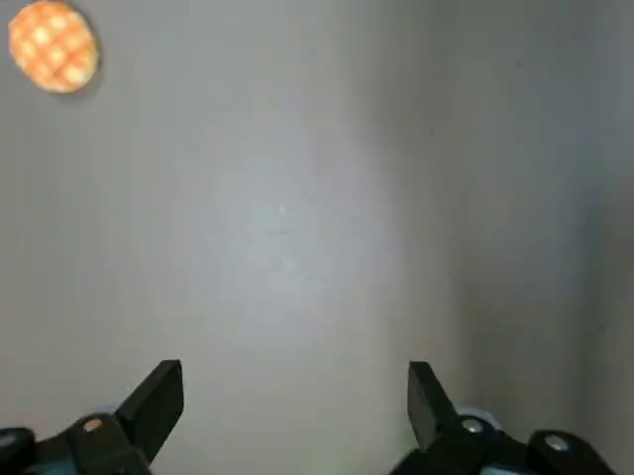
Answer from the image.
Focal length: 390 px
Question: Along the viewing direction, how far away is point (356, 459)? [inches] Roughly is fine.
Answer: 26

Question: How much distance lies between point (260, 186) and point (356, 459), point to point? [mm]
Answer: 489

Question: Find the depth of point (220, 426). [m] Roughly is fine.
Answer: 0.65

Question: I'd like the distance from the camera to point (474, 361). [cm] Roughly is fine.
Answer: 59

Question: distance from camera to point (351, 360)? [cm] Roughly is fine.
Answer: 60

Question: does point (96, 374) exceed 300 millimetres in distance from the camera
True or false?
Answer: True.

